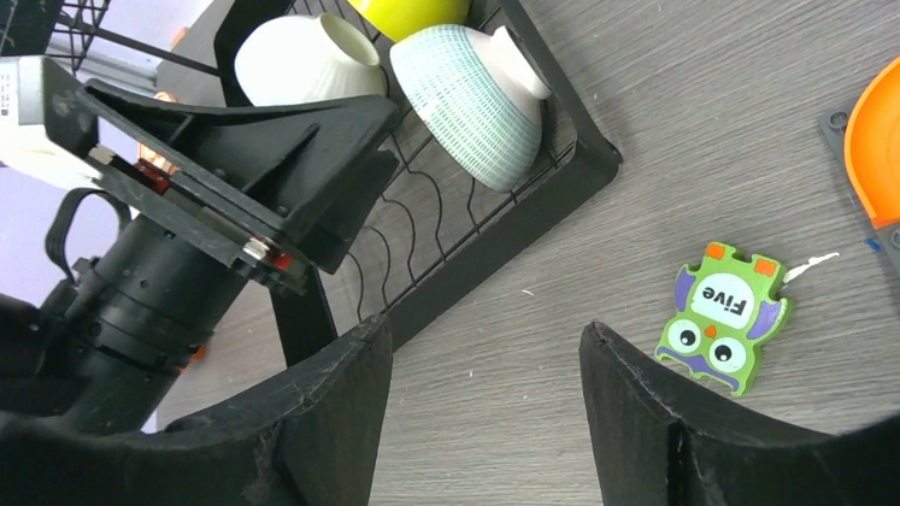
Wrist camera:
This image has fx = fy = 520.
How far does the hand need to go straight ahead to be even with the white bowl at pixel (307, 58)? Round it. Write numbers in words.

twenty-seven centimetres

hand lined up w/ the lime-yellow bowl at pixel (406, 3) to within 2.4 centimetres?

nope

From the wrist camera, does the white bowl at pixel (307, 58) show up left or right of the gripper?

left

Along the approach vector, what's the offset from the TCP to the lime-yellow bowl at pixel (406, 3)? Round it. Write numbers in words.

twenty-seven centimetres

